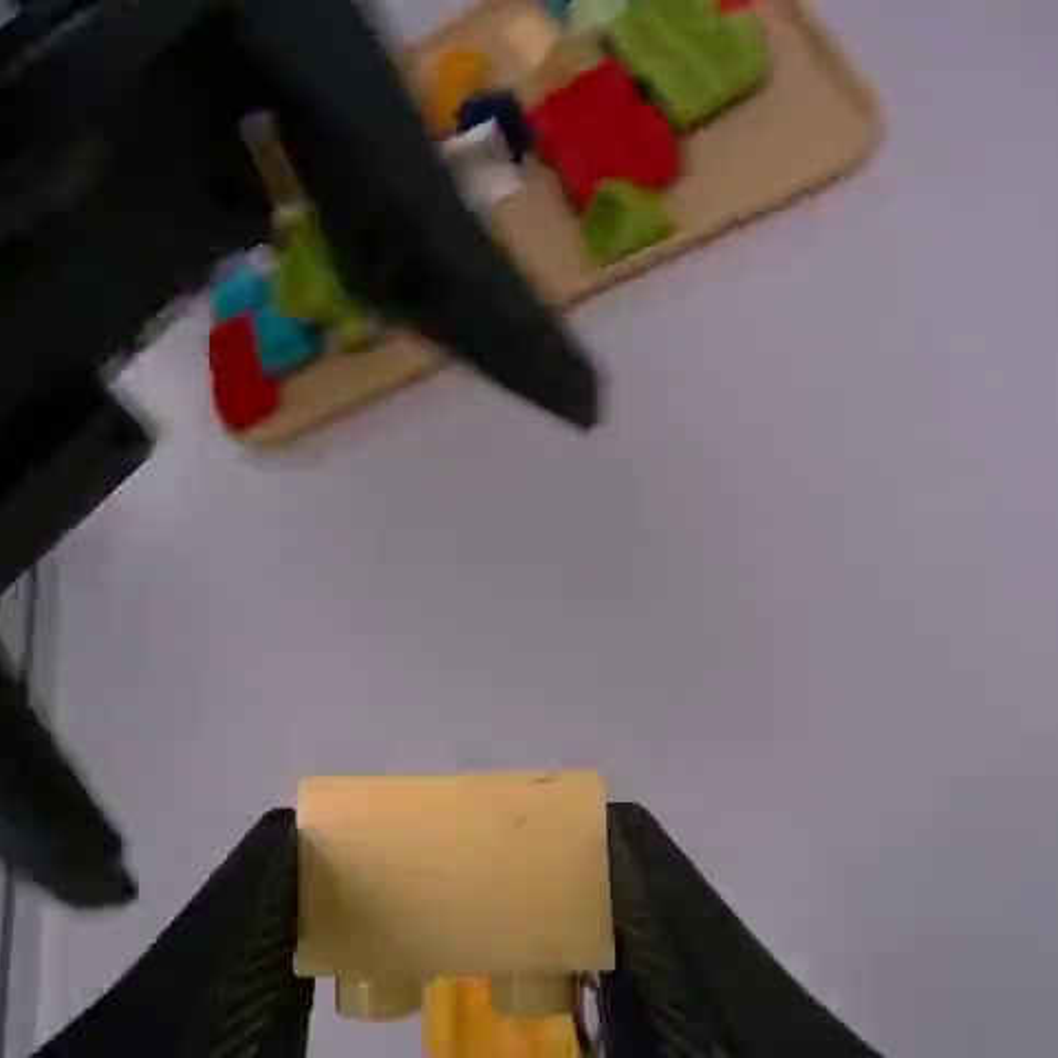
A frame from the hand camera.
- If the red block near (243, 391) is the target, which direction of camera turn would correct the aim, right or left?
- left
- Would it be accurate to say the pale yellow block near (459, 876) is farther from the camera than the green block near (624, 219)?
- no
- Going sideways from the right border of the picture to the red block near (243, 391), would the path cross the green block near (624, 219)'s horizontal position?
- yes
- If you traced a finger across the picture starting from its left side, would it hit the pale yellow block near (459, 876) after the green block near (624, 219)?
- no
